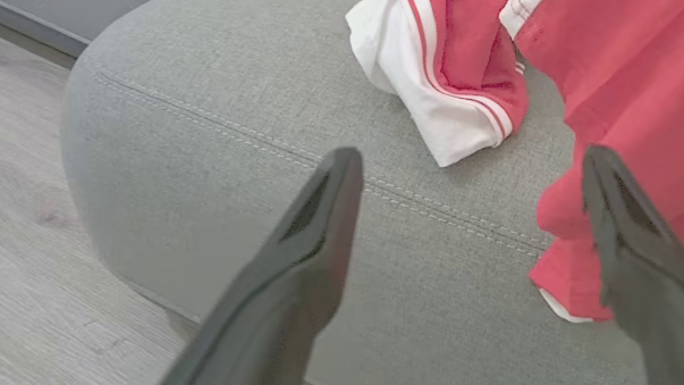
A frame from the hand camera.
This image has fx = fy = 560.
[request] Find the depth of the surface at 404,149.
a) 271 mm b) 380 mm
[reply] b
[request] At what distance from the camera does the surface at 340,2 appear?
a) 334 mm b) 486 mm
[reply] b
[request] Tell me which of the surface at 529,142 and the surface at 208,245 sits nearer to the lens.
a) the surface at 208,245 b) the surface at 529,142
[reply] b
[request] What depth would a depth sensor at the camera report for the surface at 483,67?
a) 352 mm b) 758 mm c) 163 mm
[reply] a
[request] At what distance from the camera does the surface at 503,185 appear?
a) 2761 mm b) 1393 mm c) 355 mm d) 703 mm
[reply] c
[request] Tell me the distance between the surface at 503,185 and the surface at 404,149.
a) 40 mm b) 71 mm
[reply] b
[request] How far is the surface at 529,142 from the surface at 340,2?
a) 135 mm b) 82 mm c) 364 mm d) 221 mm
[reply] d
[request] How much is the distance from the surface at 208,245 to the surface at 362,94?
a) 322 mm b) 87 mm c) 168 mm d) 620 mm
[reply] c
